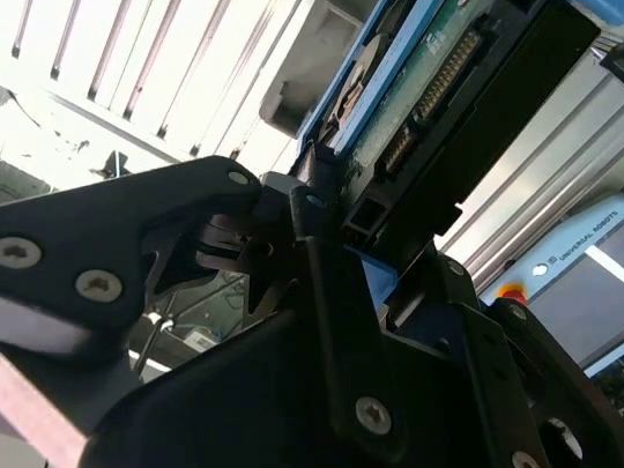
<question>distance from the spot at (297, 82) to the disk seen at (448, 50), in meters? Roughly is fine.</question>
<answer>About 0.38m.</answer>
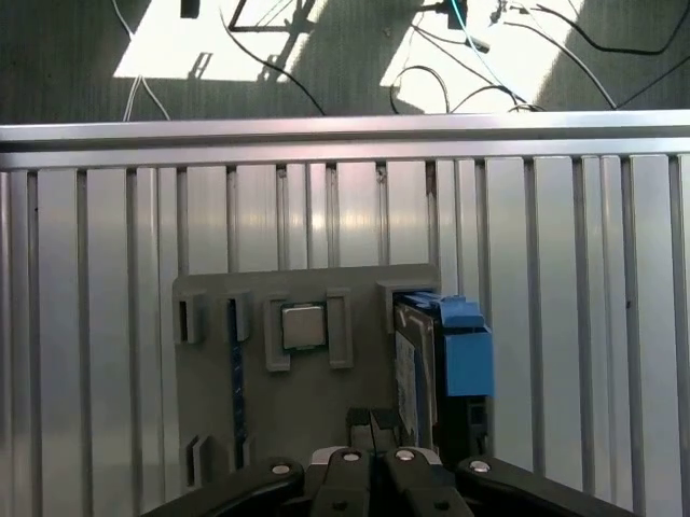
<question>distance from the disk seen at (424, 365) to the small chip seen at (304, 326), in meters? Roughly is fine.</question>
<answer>About 0.14m.</answer>
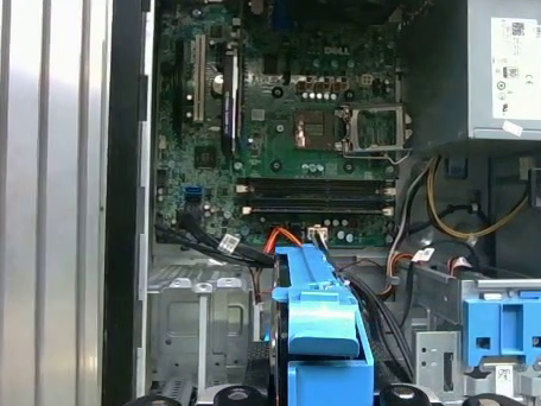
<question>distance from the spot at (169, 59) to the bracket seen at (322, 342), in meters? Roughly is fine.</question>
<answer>About 0.41m.</answer>
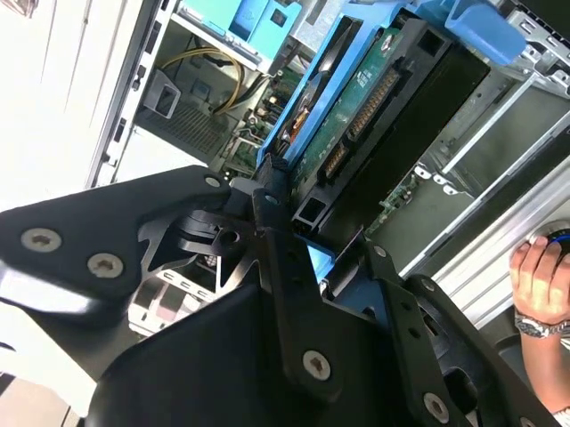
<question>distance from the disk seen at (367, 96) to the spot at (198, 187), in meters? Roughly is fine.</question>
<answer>About 0.06m.</answer>
